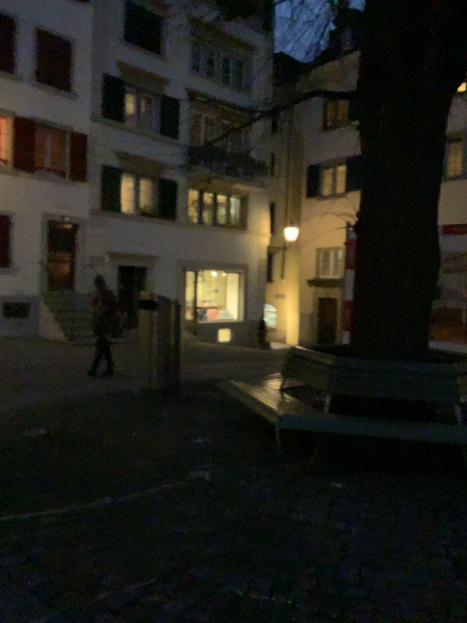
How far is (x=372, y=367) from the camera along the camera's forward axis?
3.79 m

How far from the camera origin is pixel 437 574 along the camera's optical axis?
7.40ft

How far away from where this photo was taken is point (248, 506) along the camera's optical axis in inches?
114

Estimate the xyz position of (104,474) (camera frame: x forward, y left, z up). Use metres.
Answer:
(3.29, 0.80, -1.07)

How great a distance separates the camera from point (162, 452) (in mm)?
3738

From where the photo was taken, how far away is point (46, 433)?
4105 mm

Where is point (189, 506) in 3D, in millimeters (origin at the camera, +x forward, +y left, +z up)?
(2867, 235, -1105)

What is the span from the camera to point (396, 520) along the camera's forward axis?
2744mm

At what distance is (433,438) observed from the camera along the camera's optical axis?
342 cm

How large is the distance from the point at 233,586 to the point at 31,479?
5.24 ft

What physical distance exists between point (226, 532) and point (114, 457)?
4.32 ft

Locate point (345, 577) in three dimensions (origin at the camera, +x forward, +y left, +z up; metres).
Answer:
(2.19, -0.47, -1.14)

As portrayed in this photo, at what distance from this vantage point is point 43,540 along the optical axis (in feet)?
7.77

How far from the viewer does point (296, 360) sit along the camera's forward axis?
4359mm
